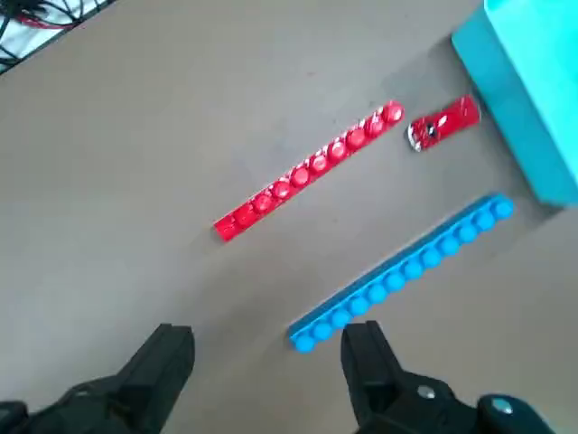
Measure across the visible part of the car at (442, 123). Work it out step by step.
True size ≈ 10.2 cm
Endpoints: (409, 140), (477, 106)
Apparent size = √((477 − 409)² + (140 − 106)²) = 76 px
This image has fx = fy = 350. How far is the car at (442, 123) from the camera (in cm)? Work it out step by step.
Depth = focal length × true size ÷ apparent size = 350 × 10.2 ÷ 76 = 47.0 cm
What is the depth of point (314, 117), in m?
0.506
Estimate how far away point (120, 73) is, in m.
0.485
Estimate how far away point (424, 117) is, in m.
0.508
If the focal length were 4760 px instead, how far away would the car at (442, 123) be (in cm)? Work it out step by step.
Depth = focal length × true size ÷ apparent size = 4760 × 10.2 ÷ 76 = 638.8 cm
